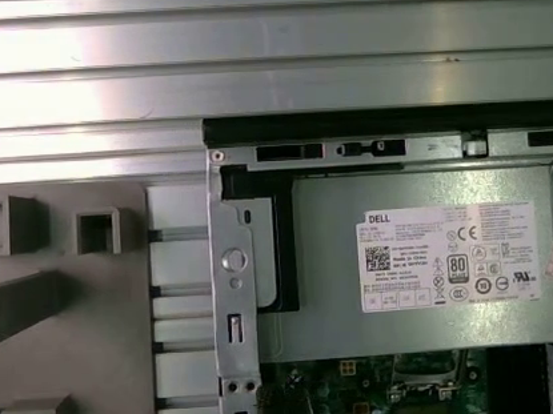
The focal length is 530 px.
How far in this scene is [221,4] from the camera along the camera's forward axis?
383mm

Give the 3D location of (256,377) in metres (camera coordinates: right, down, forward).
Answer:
(-0.008, 0.066, 0.206)

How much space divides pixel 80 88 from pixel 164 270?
0.146 metres

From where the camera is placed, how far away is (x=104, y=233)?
1.168 ft

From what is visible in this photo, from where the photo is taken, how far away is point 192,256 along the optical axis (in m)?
0.376

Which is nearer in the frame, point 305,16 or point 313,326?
point 313,326

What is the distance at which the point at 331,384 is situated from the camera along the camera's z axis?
36.1 cm

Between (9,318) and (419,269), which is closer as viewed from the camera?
(419,269)

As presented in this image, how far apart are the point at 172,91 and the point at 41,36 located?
0.340 feet

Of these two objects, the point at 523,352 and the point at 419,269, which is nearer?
the point at 419,269

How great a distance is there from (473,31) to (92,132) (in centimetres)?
29.1

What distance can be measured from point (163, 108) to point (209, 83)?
39 millimetres

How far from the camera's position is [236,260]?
207mm

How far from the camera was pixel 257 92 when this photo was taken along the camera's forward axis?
38.2 centimetres

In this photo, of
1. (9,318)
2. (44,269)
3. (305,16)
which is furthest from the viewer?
(305,16)

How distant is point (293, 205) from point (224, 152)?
0.037m

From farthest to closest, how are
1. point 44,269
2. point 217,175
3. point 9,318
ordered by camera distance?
point 44,269, point 9,318, point 217,175

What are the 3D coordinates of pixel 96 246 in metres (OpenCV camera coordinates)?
(-0.120, 0.027, 0.347)

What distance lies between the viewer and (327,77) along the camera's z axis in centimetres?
38.7

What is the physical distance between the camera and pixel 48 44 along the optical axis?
373 mm

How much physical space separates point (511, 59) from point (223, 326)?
0.315 m

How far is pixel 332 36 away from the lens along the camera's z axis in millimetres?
388

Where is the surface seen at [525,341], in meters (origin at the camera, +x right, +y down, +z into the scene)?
(0.106, 0.057, 0.228)
